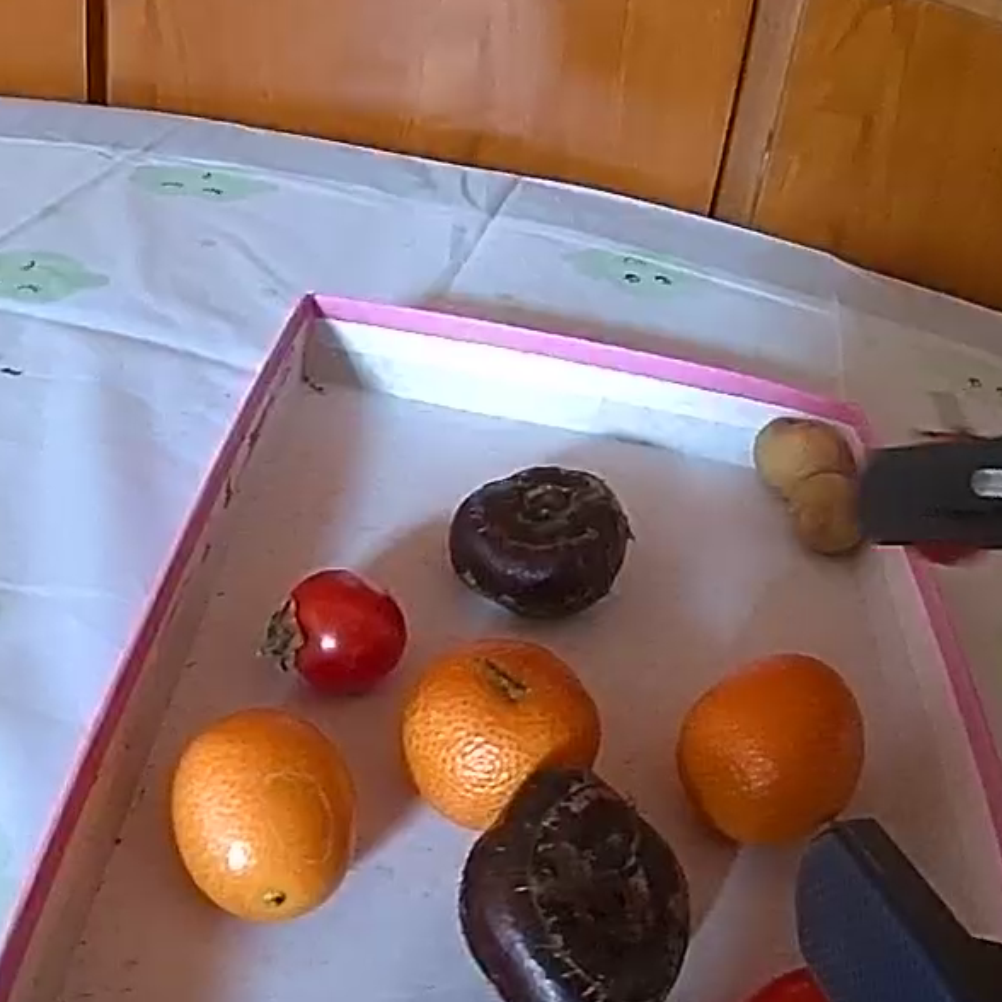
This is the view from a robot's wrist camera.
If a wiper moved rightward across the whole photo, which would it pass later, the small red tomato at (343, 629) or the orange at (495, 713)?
The orange
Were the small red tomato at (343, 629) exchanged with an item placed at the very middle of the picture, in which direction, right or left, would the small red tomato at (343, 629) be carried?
Right
